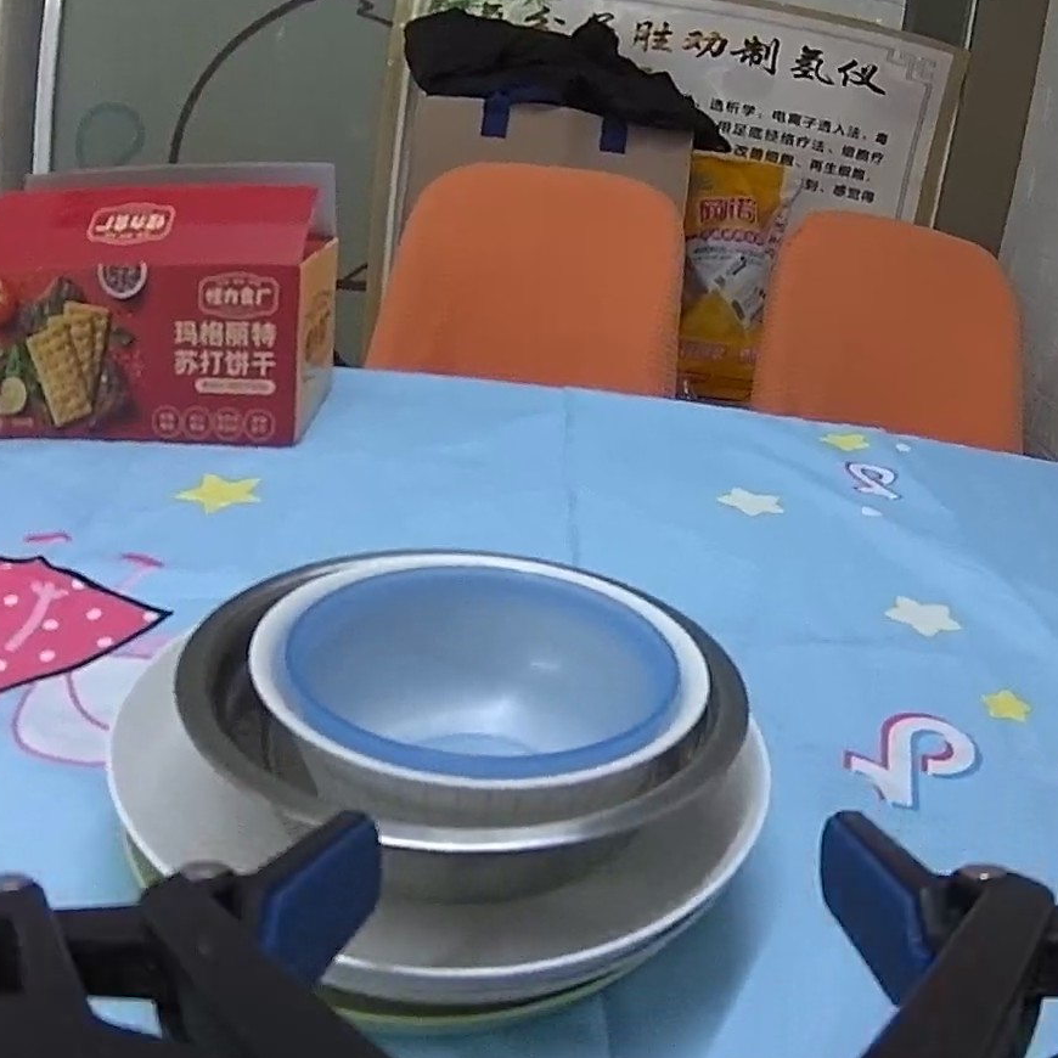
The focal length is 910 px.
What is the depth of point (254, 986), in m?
0.07
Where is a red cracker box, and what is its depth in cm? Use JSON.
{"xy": [158, 311], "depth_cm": 44.6}
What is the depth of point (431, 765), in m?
0.18
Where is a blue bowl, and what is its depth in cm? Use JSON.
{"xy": [470, 673], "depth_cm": 27.2}
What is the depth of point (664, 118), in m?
1.20
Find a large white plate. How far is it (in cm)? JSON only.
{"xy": [428, 954], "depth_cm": 17.0}
